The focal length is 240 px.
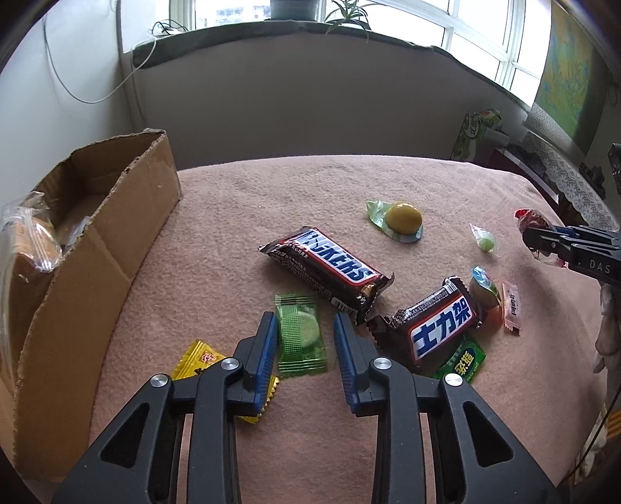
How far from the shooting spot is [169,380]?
0.211 feet

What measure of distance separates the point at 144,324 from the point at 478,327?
8.20 inches

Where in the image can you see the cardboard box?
[97, 248]

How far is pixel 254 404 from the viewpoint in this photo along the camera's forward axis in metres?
0.07

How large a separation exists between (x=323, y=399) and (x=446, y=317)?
7.8 cm

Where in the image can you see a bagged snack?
(27, 240)

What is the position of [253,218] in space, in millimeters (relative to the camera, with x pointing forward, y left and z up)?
(174, 39, 29)

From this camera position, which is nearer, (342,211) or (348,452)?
(348,452)

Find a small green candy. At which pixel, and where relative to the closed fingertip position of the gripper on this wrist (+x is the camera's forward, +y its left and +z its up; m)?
[484,242], offset (0.035, -0.156, 0.048)

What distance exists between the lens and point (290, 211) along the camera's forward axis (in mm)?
181

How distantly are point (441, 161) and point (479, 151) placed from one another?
2.114ft

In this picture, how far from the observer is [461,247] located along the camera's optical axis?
17.1cm

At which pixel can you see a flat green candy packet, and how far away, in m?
[299,341], 0.115 m

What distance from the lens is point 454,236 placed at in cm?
17.9

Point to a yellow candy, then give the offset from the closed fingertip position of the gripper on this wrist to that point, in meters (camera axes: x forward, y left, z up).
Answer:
(198, 358), offset (-0.029, 0.053, -0.015)

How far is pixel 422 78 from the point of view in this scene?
0.51 meters

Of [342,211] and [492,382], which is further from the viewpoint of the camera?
[342,211]

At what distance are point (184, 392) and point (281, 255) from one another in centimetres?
9.3

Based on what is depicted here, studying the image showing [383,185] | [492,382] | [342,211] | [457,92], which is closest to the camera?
[492,382]

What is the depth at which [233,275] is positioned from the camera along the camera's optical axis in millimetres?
143

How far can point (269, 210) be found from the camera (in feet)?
0.59

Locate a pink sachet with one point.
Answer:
[512,308]

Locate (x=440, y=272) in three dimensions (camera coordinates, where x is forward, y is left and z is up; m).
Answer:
(0.154, -0.097, -0.011)
